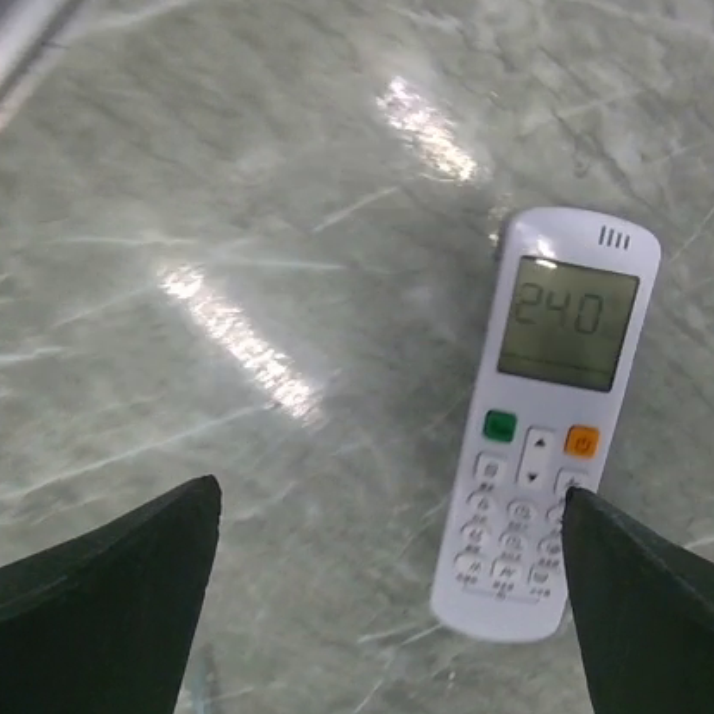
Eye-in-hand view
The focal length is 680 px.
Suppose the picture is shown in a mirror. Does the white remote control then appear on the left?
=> yes
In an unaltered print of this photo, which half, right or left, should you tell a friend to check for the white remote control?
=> right
